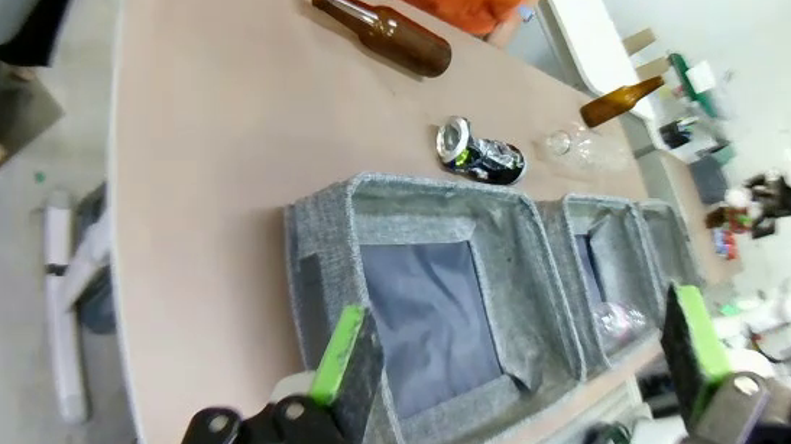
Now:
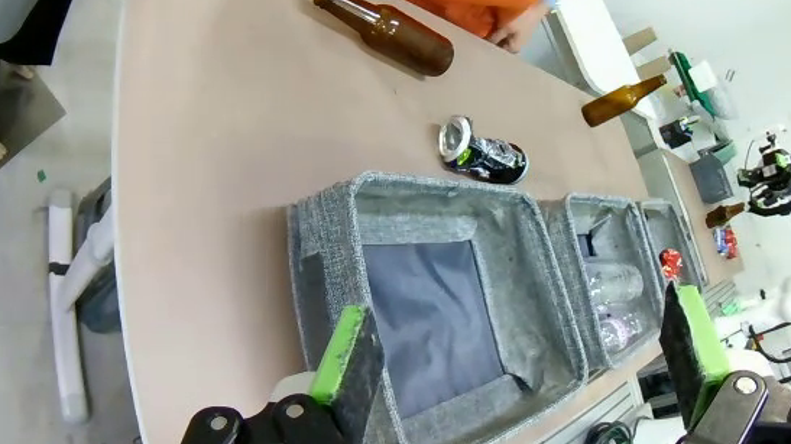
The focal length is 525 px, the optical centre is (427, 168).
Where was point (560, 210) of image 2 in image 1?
[558, 211]
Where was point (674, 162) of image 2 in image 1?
[673, 163]
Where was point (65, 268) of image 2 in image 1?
[64, 269]
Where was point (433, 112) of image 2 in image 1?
[431, 112]
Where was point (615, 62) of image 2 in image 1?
[614, 64]
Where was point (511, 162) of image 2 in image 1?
[509, 163]
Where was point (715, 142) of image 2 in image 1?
[713, 143]
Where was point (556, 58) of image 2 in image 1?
[554, 58]
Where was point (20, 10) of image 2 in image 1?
[19, 11]
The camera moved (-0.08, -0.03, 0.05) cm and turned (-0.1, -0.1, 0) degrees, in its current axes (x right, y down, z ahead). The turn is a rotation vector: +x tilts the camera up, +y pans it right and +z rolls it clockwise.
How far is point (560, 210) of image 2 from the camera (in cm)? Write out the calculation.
Same point in image 1: (558, 211)
Lens distortion: small
Without the rotation = (558, 211) rotated by (0.1, 0.1, 0) degrees = (559, 210)
Shift in x = 559 - 560 = -1 px, too small to triangulate
Depth ≈ 60.3 cm
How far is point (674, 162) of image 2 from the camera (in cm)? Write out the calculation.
Same point in image 1: (673, 163)
Lens distortion: too large to triangulate
Depth ≈ 209.5 cm
